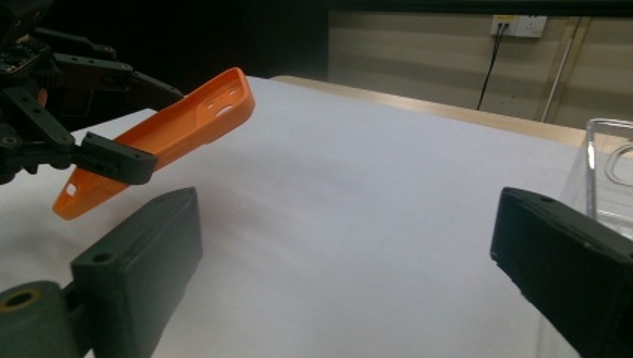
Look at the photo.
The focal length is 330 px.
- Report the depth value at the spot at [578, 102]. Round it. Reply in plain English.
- Relative to the camera, the spot at [578, 102] sits at a depth of 47 inches.
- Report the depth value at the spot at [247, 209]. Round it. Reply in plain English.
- Relative to the camera, the spot at [247, 209] sits at a depth of 11 inches.
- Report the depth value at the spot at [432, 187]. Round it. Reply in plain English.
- Relative to the camera, the spot at [432, 187] sits at a depth of 11 inches.
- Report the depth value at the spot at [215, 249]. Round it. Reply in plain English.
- Relative to the camera, the spot at [215, 249] sits at a depth of 9 inches.
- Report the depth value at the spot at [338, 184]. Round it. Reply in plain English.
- Relative to the camera, the spot at [338, 184] sits at a depth of 12 inches.
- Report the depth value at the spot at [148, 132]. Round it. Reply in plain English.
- Relative to the camera, the spot at [148, 132] sits at a depth of 10 inches.
